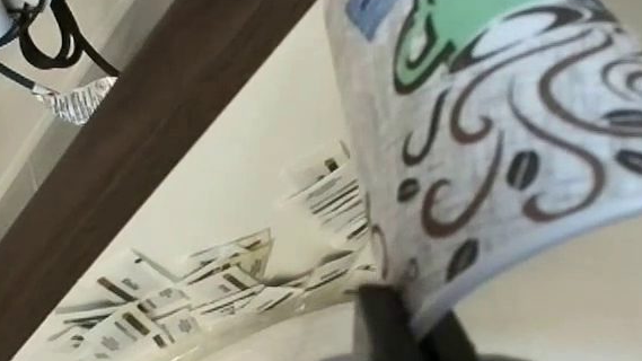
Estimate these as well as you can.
The z-distance from the camera to the surface at (148,296) is 35.3 cm.
The photo places the surface at (370,82) at a depth of 18.9 cm.
The estimated distance from the surface at (179,249) to the surface at (384,326) is 19.9 cm.
The surface at (330,334) is at a depth of 38.9 cm.
Looking through the camera, the surface at (179,249) is about 33.5 cm away.
